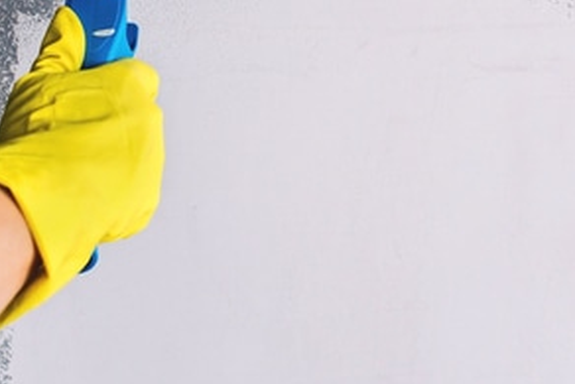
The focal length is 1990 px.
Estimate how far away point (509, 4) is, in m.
1.297
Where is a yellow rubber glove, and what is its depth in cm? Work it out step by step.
Position in the image: (73, 156)
Opposite edges: (42, 302), (77, 18)
Span in the image = sqrt((77 - 42)^2 + (302 - 18)^2) = 286 px
Real span ≈ 16.4 cm
Depth = focal length * real span / span in the image = 1990 * 16.4 / 286 = 114.1 cm
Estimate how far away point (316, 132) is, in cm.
130.9
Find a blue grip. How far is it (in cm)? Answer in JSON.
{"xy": [103, 34], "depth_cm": 120.3}
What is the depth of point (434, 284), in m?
1.308
